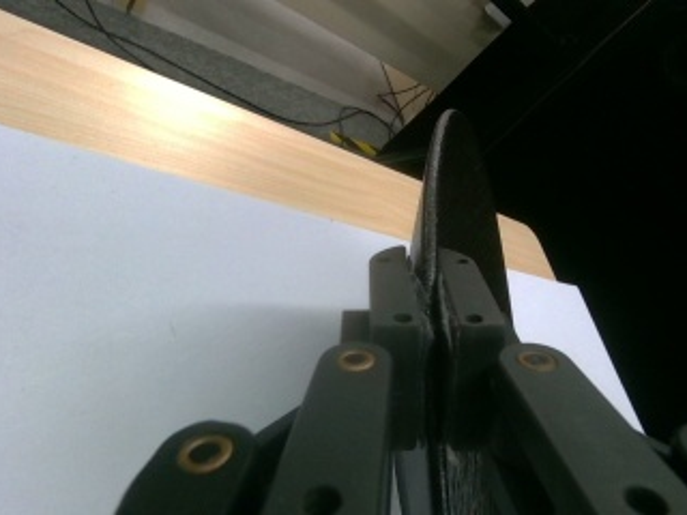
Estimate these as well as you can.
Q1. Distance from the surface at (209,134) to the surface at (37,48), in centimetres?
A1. 10.2 cm

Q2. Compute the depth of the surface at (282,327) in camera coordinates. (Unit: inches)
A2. 10.0 in

